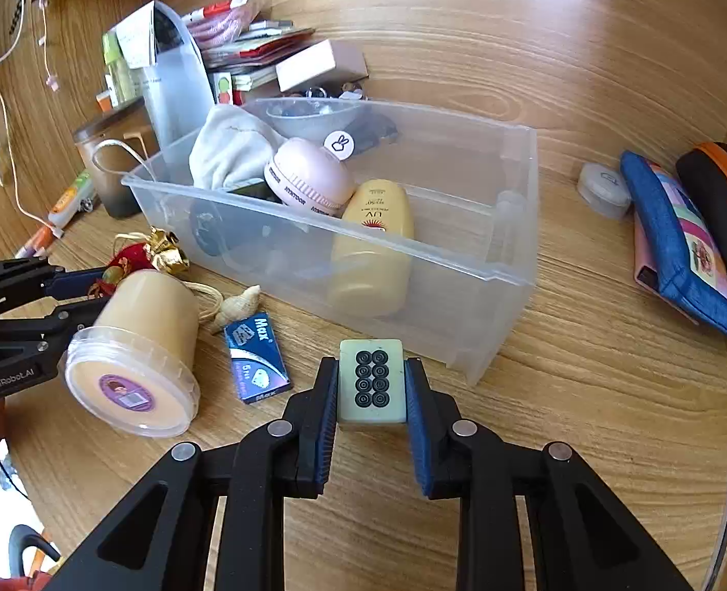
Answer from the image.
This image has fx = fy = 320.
the yellow sunscreen bottle z-depth: 4.3 inches.
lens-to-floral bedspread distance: Floral bedspread not found.
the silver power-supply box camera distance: Not found.
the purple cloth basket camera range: Not in the image.
the blue Max box located at (257, 358) distance from the point at (369, 266): 3.1 inches.
